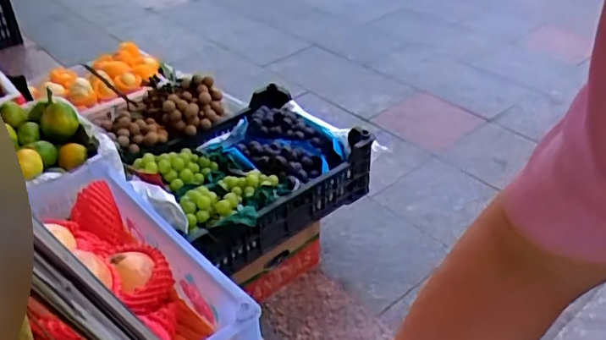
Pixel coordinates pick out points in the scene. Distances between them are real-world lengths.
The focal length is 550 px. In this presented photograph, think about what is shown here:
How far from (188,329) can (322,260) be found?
693 mm

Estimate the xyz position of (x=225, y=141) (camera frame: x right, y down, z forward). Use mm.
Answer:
(-183, -67, 1312)

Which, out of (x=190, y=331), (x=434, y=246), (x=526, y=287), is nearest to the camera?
(x=526, y=287)

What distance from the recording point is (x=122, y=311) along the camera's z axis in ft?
0.923

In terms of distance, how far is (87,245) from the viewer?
759 mm

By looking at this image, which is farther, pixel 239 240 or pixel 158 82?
pixel 158 82

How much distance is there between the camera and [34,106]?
3.340 feet

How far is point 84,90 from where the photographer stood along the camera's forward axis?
1.525 meters

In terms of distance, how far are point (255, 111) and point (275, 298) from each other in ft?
1.464

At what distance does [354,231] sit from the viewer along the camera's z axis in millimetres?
1453

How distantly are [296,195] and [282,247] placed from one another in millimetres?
145

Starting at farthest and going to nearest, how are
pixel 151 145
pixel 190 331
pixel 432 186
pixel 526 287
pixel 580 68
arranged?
1. pixel 580 68
2. pixel 432 186
3. pixel 151 145
4. pixel 190 331
5. pixel 526 287

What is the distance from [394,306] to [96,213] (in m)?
0.750

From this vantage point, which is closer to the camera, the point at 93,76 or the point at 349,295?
the point at 349,295

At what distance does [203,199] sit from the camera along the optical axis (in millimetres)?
1025

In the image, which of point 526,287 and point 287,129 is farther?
point 287,129

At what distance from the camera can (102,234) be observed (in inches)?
31.05

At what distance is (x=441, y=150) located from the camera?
1.711m

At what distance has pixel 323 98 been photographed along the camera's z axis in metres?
2.035

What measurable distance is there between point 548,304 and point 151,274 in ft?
1.548

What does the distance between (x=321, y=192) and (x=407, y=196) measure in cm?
48.5

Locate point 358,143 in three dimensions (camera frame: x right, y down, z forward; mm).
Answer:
(118, -57, 1183)

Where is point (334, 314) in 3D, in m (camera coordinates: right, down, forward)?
(0.071, 0.324, 1.248)
